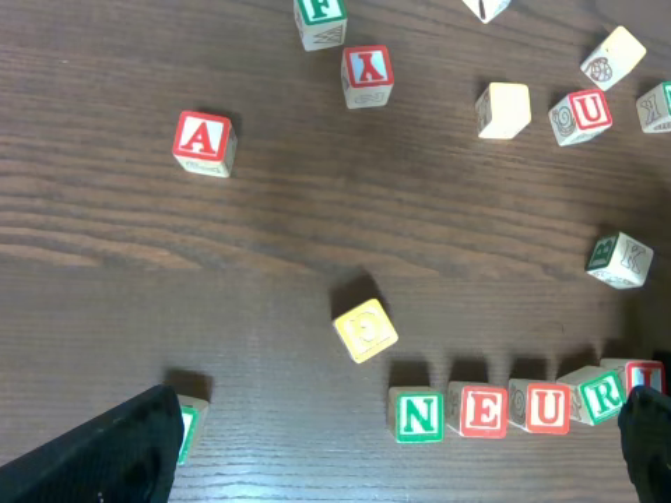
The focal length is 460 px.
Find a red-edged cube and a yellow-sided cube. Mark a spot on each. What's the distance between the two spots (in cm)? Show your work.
Red-edged cube: pixel (475, 400), depth ≈ 28.5 cm
Yellow-sided cube: pixel (364, 327), depth ≈ 27.9 cm
Offset in the image plane ≈ 8.4 cm
Depth offset = 28.5 - 27.9 = 0.6 cm
Distance = √(offset in the image plane² + depth offset²) = √(8.4² + 0.6²) = 8.4 cm
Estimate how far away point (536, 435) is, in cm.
32.1
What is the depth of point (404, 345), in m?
0.31
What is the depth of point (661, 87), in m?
0.35
